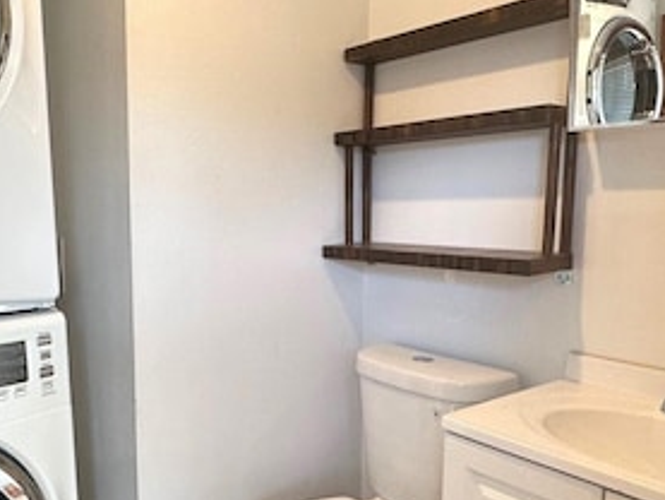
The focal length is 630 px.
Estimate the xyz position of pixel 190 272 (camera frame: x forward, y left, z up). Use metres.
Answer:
(1.59, 0.38, -0.06)

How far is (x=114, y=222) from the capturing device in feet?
5.05

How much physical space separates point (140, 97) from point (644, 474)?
1.27 metres

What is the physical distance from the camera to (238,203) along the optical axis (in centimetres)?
169

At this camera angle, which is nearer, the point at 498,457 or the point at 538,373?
the point at 498,457

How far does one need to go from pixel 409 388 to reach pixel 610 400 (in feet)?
1.48

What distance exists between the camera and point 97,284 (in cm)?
164

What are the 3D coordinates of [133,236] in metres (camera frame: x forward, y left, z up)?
(1.49, 0.50, 0.03)

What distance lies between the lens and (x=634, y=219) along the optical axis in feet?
4.79

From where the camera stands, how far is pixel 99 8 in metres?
1.55

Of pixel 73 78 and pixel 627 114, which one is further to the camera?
pixel 73 78

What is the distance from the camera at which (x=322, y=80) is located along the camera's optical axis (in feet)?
6.15

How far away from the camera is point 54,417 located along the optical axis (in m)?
1.11

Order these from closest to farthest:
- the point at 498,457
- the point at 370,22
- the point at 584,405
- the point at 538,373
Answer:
the point at 498,457, the point at 584,405, the point at 538,373, the point at 370,22

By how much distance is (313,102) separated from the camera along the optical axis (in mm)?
1857

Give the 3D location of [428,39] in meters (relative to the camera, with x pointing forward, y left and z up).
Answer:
(1.70, -0.23, 0.54)

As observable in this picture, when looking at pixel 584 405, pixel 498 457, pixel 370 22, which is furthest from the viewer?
pixel 370 22

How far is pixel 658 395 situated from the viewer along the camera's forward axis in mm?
1416

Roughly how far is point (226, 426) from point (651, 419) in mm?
1010

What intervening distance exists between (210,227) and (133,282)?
26 cm

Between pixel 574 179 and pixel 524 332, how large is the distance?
40cm

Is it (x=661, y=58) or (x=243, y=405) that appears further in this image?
(x=243, y=405)

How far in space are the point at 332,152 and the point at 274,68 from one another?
310mm
